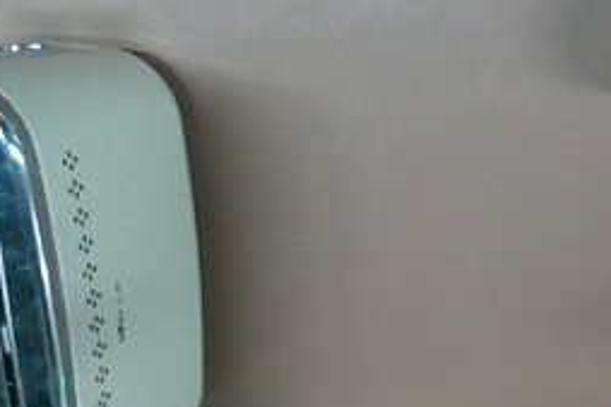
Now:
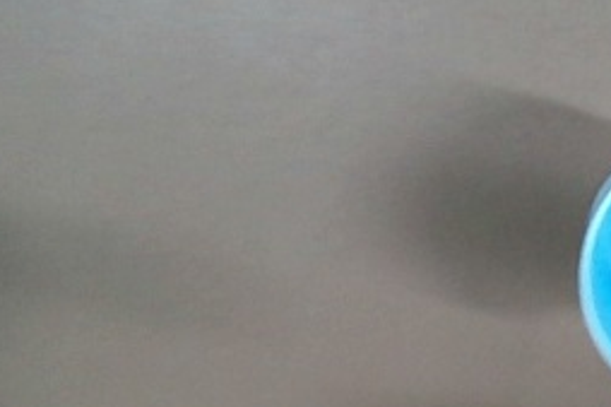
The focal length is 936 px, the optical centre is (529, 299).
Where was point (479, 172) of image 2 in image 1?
[591, 8]
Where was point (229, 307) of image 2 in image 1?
[464, 125]
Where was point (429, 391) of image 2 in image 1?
[590, 150]
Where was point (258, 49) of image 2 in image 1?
out of view
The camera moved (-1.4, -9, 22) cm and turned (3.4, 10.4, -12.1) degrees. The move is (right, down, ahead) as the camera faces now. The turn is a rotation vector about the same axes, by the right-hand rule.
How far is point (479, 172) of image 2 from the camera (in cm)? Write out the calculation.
Match in image 1: (591, 8)
Lens distortion: small
Corrected for the turn = (591, 8) rotated by (-3.4, -10.4, 12.1) degrees = (475, 69)
Shift in y = 69 − 172 = -103 px
Pixels from centre = 69 − 299 = -230 px
Depth = (focal length × move down − pixels from centre × move ahead) / shift = (936 × (-9) − (-230) × 22) / (-103) = (-8424 − (-5060)) / (-103) = -3364 / (-103) = 32.7 cm
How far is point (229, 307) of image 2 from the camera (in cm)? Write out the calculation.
Match in image 1: (464, 125)
Lens distortion: small
Corrected for the turn = (464, 125) rotated by (-3.4, -10.4, 12.1) degrees = (325, 150)
Shift in y = 150 − 307 = -157 px
Pixels from centre = 150 − 299 = -149 px
Depth = (focal length × move down − pixels from centre × move ahead) / shift = (936 × (-9) − (-149) × 22) / (-157) = (-8424 − (-3278)) / (-157) = -5146 / (-157) = 32.8 cm
